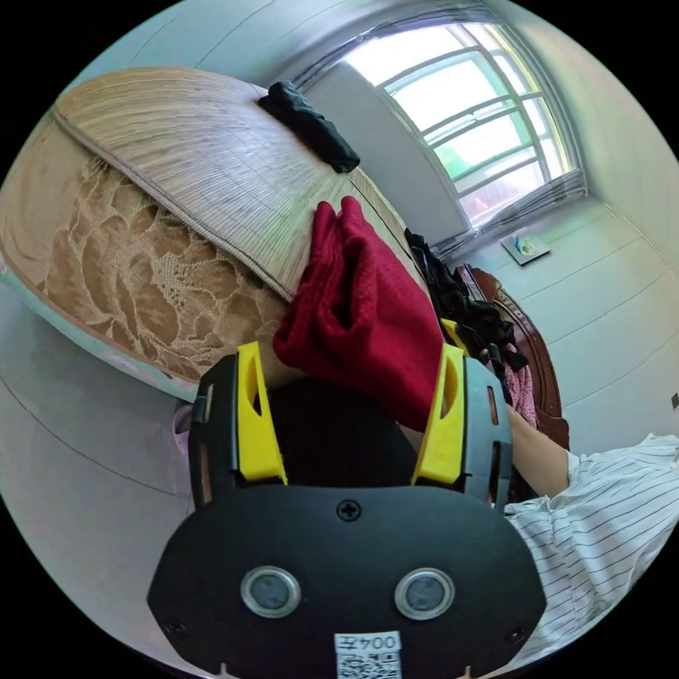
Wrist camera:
nearer item, the spot at pixel (270, 365) vs the spot at pixel (497, 318): The spot at pixel (270, 365)
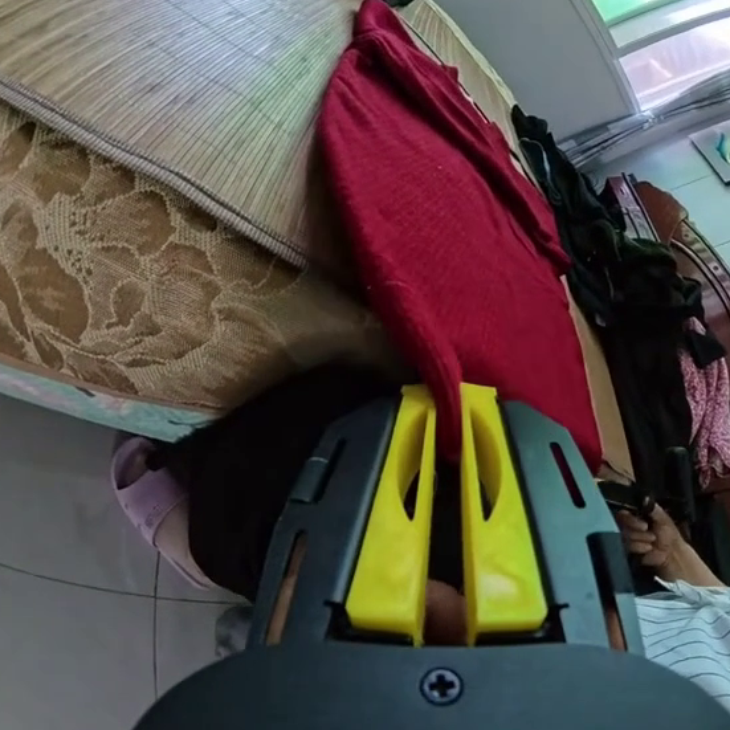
nearer item, the spot at pixel (113, 476) vs the spot at pixel (616, 358): The spot at pixel (113, 476)
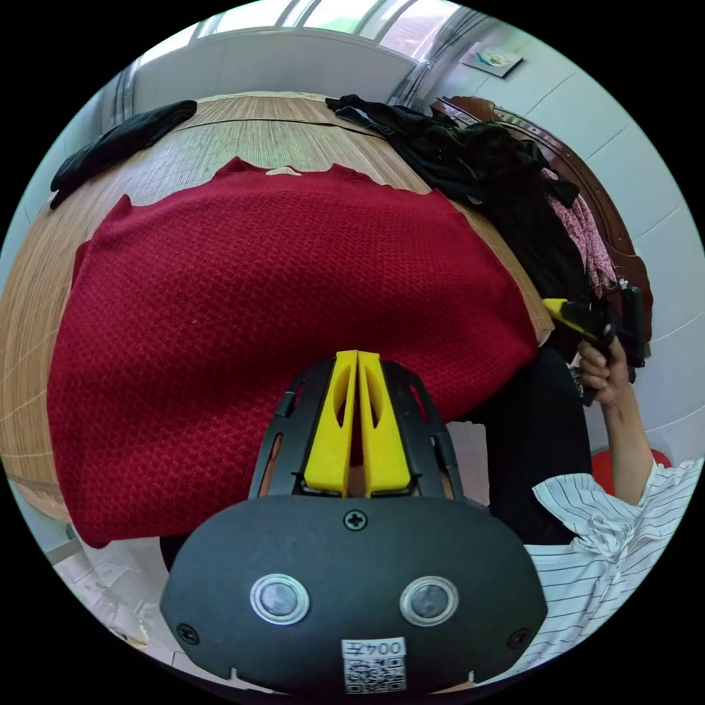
nearer item, the spot at pixel (427, 346) vs the spot at pixel (407, 463): The spot at pixel (407, 463)
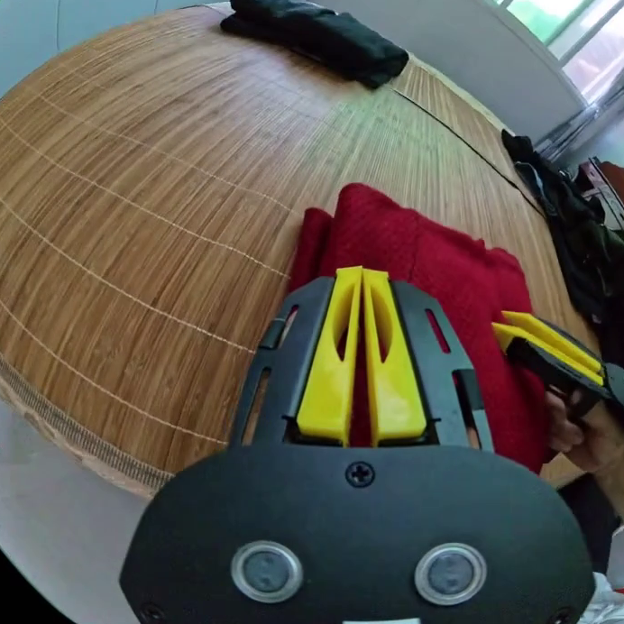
nearer item, the spot at pixel (165, 136) vs the spot at pixel (502, 92): The spot at pixel (165, 136)
